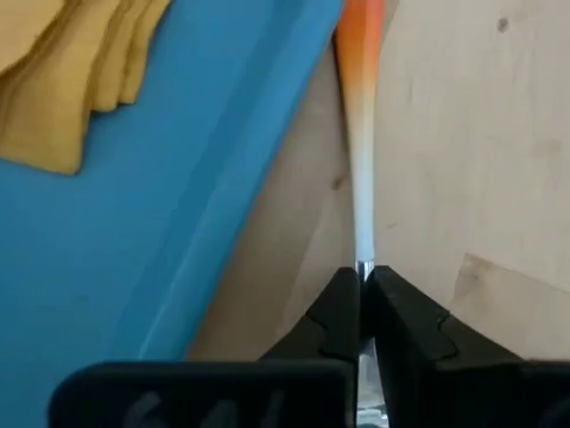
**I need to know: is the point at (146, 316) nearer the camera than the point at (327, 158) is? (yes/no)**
yes

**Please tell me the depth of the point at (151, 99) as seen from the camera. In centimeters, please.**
12cm

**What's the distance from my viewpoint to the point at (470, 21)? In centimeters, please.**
12cm

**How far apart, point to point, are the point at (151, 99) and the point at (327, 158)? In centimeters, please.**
5cm

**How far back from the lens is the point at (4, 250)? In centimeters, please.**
11cm

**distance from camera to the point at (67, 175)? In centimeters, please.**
11cm

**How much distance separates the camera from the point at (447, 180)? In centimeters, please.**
11cm

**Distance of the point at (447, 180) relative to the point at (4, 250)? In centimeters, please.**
13cm

